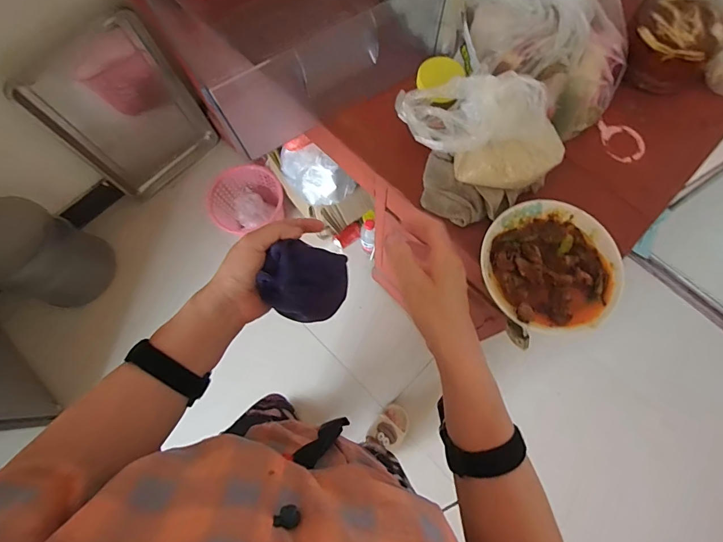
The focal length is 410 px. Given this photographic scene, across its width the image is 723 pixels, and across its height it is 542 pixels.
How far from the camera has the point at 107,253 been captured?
139.6 cm

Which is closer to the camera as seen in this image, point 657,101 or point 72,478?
point 72,478

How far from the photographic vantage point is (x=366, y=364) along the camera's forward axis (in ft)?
4.743

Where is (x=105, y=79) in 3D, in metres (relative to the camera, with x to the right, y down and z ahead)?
(-1.046, -0.789, 1.686)

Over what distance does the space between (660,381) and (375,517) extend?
6.351 ft

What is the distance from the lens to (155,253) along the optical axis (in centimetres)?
173.6

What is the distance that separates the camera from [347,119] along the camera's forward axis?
0.715m

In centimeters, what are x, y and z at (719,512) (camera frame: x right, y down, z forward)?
(127.4, 85.6, 144.9)

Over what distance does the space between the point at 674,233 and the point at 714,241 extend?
0.155 m

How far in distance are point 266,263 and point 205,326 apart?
8.2 centimetres

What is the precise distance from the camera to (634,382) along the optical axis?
1772 mm

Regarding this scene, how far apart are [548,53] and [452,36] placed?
194 millimetres

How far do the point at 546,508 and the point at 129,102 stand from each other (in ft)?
7.049

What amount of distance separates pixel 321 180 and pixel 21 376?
159.0 cm

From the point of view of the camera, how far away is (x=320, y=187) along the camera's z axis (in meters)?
1.120

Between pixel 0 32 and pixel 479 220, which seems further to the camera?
pixel 0 32

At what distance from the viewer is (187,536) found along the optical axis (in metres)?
0.258

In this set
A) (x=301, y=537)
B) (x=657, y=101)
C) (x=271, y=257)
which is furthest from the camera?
(x=657, y=101)

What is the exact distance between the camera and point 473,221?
630mm

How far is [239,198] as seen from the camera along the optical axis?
4.794 ft

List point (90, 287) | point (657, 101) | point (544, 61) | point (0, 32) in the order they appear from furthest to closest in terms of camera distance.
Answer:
point (90, 287) → point (0, 32) → point (657, 101) → point (544, 61)

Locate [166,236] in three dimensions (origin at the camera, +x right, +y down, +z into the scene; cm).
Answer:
(-79.6, -14.6, 170.6)

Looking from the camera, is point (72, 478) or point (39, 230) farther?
point (39, 230)
